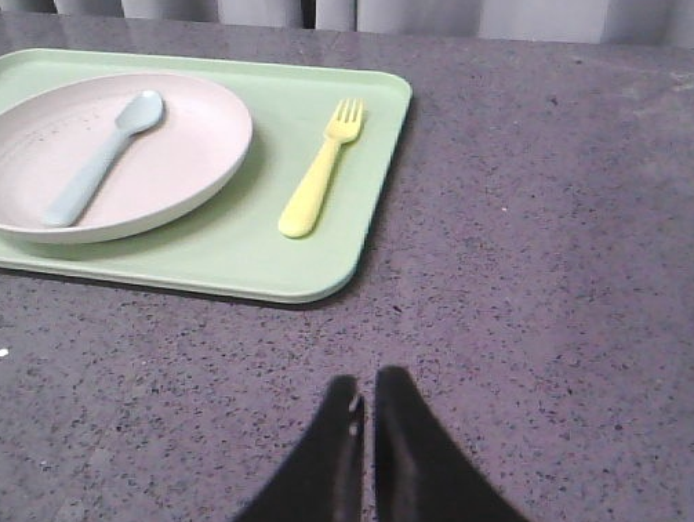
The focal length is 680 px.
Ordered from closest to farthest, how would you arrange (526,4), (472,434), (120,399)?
(472,434), (120,399), (526,4)

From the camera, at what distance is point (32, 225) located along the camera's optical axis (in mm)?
430

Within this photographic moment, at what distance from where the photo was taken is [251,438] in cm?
32.3

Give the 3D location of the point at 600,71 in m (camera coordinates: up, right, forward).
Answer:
(0.161, 0.216, 0.570)

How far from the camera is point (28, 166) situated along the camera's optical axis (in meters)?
0.487

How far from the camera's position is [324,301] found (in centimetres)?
38.5

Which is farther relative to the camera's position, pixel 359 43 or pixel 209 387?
pixel 359 43

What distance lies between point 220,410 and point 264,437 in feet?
0.091

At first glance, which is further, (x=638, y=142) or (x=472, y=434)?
(x=638, y=142)

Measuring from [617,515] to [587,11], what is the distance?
0.469m

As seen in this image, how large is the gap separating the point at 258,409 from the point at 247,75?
0.345 metres

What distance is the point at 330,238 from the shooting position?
16.61 inches

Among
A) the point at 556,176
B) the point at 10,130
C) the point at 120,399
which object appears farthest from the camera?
the point at 10,130

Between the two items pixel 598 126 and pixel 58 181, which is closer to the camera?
pixel 58 181

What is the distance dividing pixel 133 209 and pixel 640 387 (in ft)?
1.043

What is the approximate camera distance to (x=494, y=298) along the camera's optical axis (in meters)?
0.380

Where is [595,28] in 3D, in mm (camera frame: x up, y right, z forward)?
(211, 226, 609)

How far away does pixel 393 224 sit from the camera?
1.420 feet

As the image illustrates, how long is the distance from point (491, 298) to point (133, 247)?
22.0 cm

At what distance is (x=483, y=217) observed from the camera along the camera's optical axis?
0.434 metres

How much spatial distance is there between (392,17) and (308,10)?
0.092m

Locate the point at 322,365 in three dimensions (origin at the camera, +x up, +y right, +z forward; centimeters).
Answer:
(-5.4, -1.3, 35.2)

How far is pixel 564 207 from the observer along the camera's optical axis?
0.437 m
